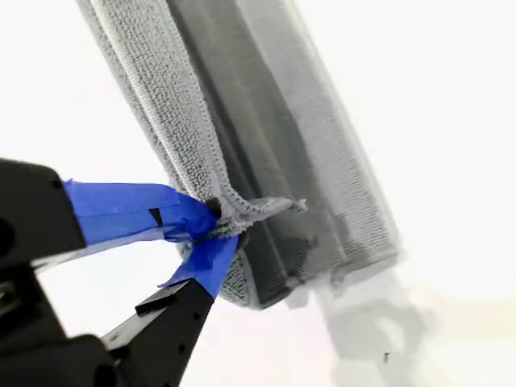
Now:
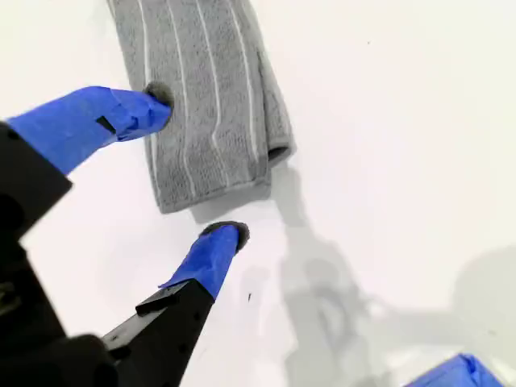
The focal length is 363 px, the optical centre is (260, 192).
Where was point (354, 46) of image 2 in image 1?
out of view
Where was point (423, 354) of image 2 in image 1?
out of view
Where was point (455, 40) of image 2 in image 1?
out of view
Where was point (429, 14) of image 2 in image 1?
out of view
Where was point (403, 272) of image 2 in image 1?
out of view
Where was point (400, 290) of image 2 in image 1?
out of view
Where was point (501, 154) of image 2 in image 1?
out of view
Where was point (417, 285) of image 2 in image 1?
out of view
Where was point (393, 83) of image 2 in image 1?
out of view
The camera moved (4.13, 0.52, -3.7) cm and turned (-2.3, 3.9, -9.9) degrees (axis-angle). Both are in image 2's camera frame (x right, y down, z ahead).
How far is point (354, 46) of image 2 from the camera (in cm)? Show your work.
Match in image 1: out of view, so can't triangulate
Depth by eye ≈ 17.9 cm
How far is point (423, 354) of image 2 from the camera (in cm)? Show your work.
Match in image 1: out of view, so can't triangulate
Depth by eye ≈ 16.0 cm
